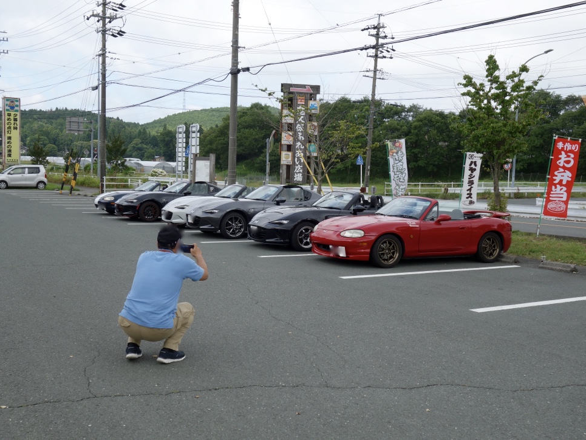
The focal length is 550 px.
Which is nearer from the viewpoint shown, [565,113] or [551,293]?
[551,293]

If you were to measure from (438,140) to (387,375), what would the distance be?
7261 centimetres

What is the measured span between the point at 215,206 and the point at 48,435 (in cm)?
1032

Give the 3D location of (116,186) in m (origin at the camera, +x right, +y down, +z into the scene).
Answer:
(-11.51, -2.20, 35.43)

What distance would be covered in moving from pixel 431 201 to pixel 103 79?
93.0 feet

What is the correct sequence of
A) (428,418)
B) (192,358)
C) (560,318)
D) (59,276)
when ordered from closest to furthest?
(428,418) → (192,358) → (560,318) → (59,276)

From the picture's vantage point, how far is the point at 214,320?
19.7 ft

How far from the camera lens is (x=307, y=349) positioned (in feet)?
16.8

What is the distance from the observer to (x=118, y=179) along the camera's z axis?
38044mm

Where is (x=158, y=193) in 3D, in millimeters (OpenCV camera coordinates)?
(-4219, -827, 17049)

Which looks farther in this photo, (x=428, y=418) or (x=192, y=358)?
(x=192, y=358)

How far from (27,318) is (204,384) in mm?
2686

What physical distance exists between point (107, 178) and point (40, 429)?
3604 cm

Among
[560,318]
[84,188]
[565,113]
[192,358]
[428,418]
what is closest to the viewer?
[428,418]

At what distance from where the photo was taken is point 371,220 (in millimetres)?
9988

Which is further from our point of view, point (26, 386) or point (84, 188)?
point (84, 188)

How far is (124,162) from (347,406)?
46324 mm

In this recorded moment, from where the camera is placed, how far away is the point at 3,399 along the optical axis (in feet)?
12.2

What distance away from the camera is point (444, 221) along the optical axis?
34.0 feet

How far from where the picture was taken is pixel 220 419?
357 cm

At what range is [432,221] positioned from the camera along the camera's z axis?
1022 cm

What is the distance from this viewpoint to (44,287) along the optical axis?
7.23 m

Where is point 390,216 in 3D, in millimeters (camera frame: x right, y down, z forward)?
(1861, -75, 10483)
